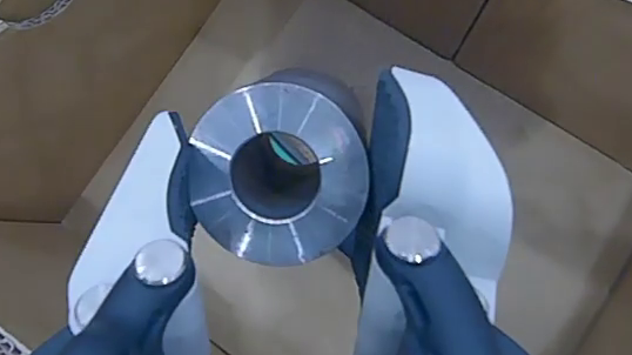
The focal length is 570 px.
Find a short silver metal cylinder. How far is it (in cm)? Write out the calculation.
Position in the image: (280, 175)
Opposite edges: (190, 168), (368, 168)
Size in the image = 368 - 190 = 178 px
Actual size ≈ 3.5 cm
Depth = focal length * actual size / size in the image = 570 * 3.5 / 178 = 11.2 cm
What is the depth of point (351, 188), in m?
0.110
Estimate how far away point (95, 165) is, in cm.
35.7
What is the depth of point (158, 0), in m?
0.310
